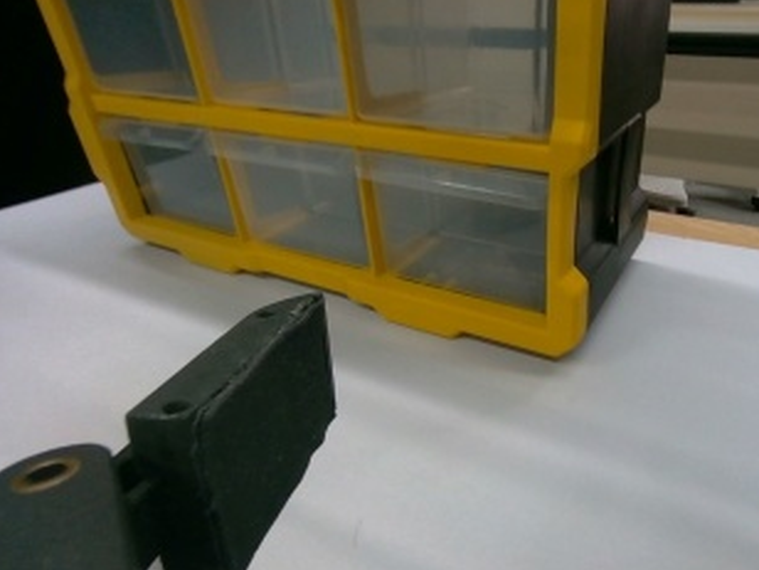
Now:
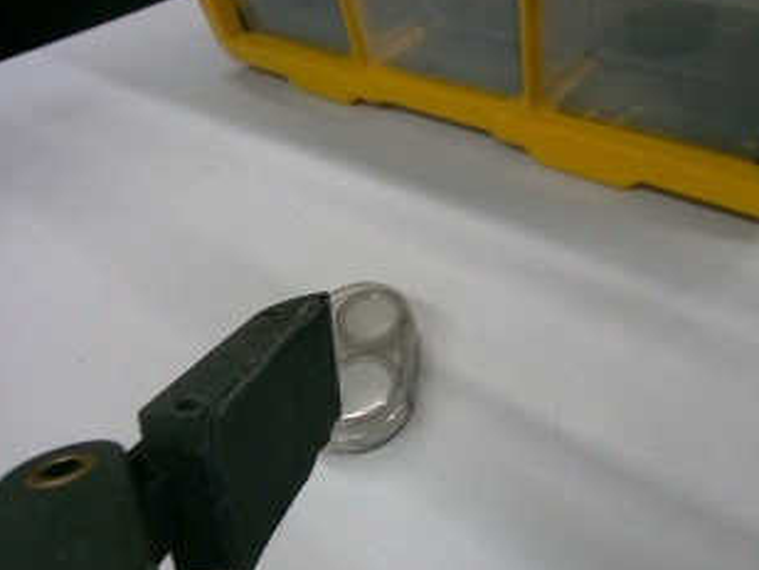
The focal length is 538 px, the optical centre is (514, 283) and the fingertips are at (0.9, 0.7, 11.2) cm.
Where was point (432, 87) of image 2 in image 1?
[302, 259]
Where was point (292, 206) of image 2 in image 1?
[158, 359]
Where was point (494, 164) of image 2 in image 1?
[349, 321]
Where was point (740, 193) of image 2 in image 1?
[532, 337]
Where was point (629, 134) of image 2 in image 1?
[454, 294]
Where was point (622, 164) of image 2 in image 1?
[447, 317]
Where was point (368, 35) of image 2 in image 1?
[251, 218]
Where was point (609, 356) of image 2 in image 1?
[414, 474]
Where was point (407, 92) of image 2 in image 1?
[281, 263]
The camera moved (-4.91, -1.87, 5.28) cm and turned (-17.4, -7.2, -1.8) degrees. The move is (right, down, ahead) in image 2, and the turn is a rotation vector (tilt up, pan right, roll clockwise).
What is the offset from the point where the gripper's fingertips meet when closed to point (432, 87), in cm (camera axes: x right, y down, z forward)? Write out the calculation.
In image 1: (302, 259)
Lens distortion: small
Without the rotation = (302, 259) rotated by (17.4, 7.2, 1.8) degrees = (370, 86)
Parallax in x = 370 - 432 = -62 px
Pixels from centre = 370 - 514 = -144 px
Depth = (focal length * move right - pixels from centre * move ahead) / parallax = (538 * (-4.91) - (-144) * 5.28) / (-62) = (-2641.58 - (-760.32)) / (-62) = -1881.26 / (-62) = 30.3 cm
Right of the camera = (x - centre x) * depth / focal length = (432 - 514) * 30.3 / 538 = -4.6 cm
Down from the camera = (y - centre y) * depth / focal length = (87 - 283) * 30.3 / 538 = -11.0 cm
From the fingertips = (right, down, depth) - fingertips = (-4.6, -11.0, 30.3) - (0.9, 0.7, 11.2) = (-5.5, -11.7, 19.1) cm
Is that point where the fingertips would close? no
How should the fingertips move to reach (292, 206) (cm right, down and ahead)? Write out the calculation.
In image 1: (158, 359)
Lens distortion: small
Without the rotation = (158, 359) rotated by (17.4, 7.2, 1.8) degrees = (247, 185)
Parallax in x = 247 - 292 = -45 px
Pixels from centre = 247 - 514 = -267 px
Depth = (focal length * move right - pixels from centre * move ahead) / parallax = (538 * (-4.91) - (-267) * 5.28) / (-45) = (-2641.58 - (-1409.76)) / (-45) = -1231.82 / (-45) = 27.4 cm
Right of the camera = (x - centre x) * depth / focal length = (292 - 514) * 27.4 / 538 = -11.3 cm
Down from the camera = (y - centre y) * depth / focal length = (206 - 283) * 27.4 / 538 = -3.9 cm
From the fingertips = (right, down, depth) - fingertips = (-11.3, -3.9, 27.4) - (0.9, 0.7, 11.2) = (-12.2, -4.6, 16.2) cm
Is that point where the fingertips would close? no
